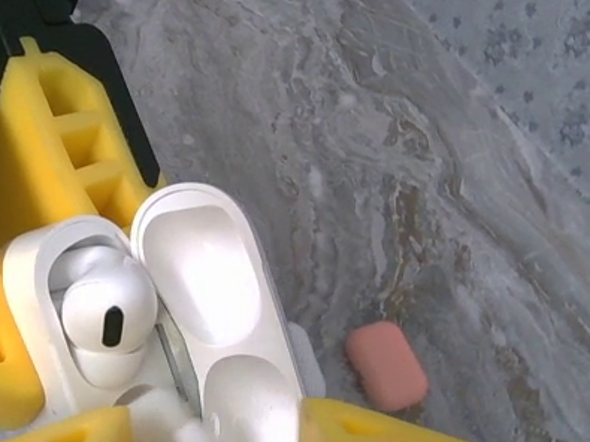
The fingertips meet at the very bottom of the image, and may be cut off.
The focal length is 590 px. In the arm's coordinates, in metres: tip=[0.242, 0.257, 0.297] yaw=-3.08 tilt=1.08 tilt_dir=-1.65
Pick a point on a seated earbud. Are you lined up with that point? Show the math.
Seated earbud: at (102, 315)
Where the gripper would land if lowered straight down: (215, 428)
Error right in the picture ≈ -0.020 m
Error up in the picture ≈ 0.012 m
Picture right, in the arm's axes = (cos(yaw), sin(yaw)) = (cos(-3.08), sin(-3.08)) = (-0.998, -0.062)
Picture up, in the arm's axes = (-sin(yaw), cos(yaw)) = (0.062, -0.998)
Move = error right × picture right + error up × picture up = -0.020 × (-0.998, -0.062) + 0.012 × (0.062, -0.998) = (0.021, -0.011) m
Target = tip + move = (0.242, 0.257) + (0.021, -0.011) = (0.263, 0.246) m
Length of the move = √(0.021² + (-0.011)²) = 0.024 m
Lined up (within 0.02 m)? 0.024 ≥ 0.02, so no
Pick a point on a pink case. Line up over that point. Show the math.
Pink case: at (387, 365)
Where the gripper would land if lowered straight down: (215, 428)
Error right in the picture ≈ 0.188 m
Error up in the picture ≈ 0.113 m
Picture right, in the arm's axes = (cos(yaw), sin(yaw)) = (cos(-3.08), sin(-3.08)) = (-0.998, -0.062)
Picture up, in the arm's axes = (-sin(yaw), cos(yaw)) = (0.062, -0.998)
Move = error right × picture right + error up × picture up = 0.188 × (-0.998, -0.062) + 0.113 × (0.062, -0.998) = (-0.181, -0.124) m
Target = tip + move = (0.242, 0.257) + (-0.181, -0.124) = (0.061, 0.133) m
Length of the move = √((-0.181)² + (-0.124)²) = 0.219 m
Lined up before moving (within 0.02 m)? 0.219 ≥ 0.02, so no
